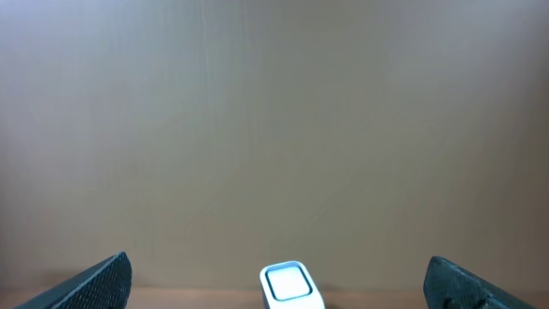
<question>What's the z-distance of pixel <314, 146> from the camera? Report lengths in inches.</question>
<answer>24.4</answer>
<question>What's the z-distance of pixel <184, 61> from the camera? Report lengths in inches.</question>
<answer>26.2</answer>
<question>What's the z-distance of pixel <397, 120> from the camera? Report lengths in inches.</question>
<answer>22.7</answer>
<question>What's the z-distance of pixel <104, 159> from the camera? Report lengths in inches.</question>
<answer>29.1</answer>
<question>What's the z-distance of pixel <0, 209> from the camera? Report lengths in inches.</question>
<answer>32.7</answer>
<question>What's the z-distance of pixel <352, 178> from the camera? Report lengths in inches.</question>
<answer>23.9</answer>
